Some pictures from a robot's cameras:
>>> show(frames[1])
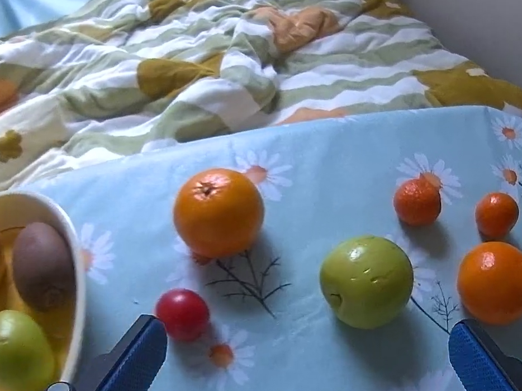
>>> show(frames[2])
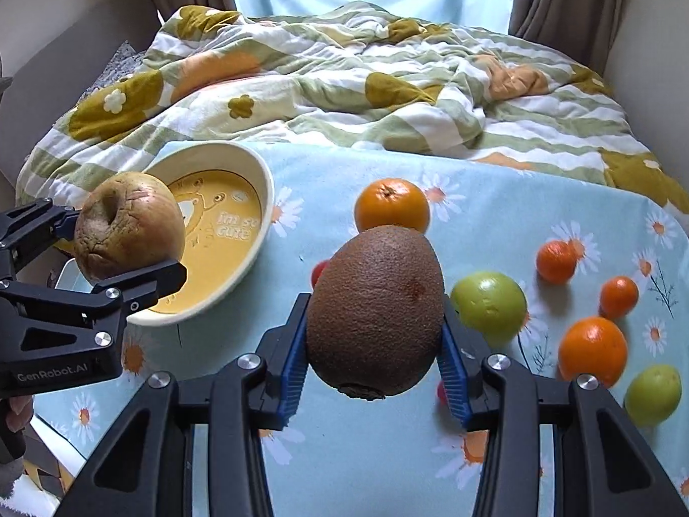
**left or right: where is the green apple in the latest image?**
right

